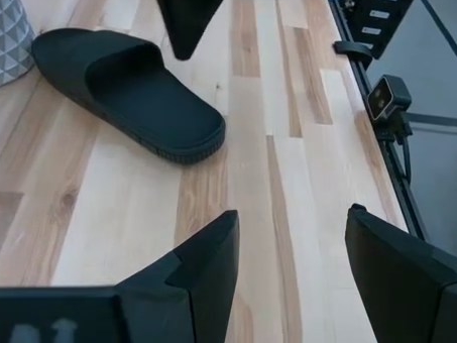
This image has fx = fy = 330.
the black slide width (real) - 0.10 metres
the black slide distance from viewpoint - 0.34 metres
